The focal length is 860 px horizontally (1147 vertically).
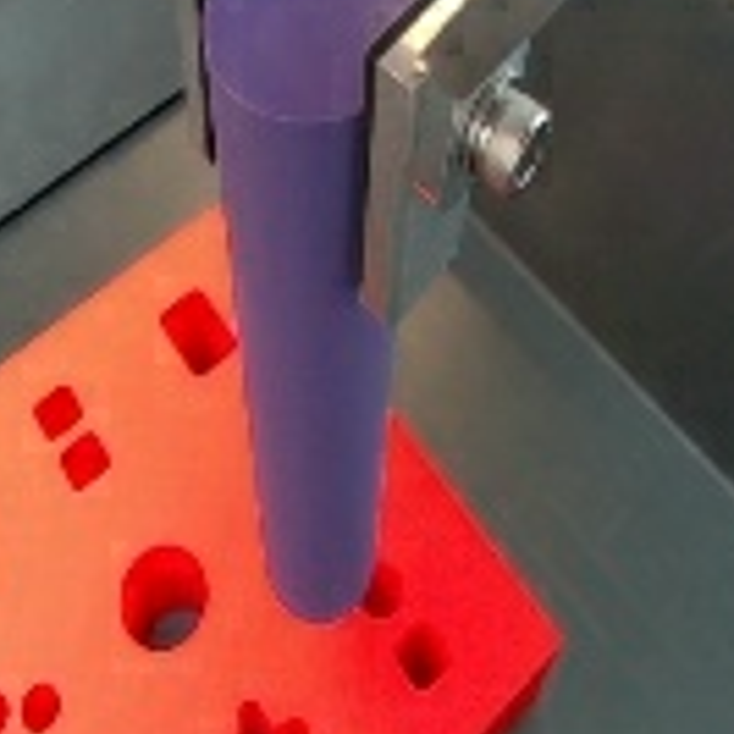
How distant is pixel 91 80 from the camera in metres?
0.51

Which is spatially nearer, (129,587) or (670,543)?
(129,587)

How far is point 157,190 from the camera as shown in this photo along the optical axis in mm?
504

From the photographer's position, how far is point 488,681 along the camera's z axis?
33.6 centimetres

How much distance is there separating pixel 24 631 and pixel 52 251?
20.1 centimetres

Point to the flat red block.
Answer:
(190, 626)

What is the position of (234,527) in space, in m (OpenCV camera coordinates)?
(-0.056, 0.050, 0.358)

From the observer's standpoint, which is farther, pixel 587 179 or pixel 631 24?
pixel 587 179

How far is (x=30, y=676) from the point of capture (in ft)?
1.07

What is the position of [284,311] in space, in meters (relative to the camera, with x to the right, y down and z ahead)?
(-0.014, -0.007, 0.147)

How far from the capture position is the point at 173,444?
37.4 centimetres

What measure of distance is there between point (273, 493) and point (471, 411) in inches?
10.33

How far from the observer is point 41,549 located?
1.145 feet

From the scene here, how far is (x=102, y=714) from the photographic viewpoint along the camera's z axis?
32.1 cm

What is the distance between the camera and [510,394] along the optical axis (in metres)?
0.45

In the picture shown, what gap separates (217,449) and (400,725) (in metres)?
0.12

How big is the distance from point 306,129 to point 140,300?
0.30 metres

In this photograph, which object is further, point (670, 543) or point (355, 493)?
point (670, 543)
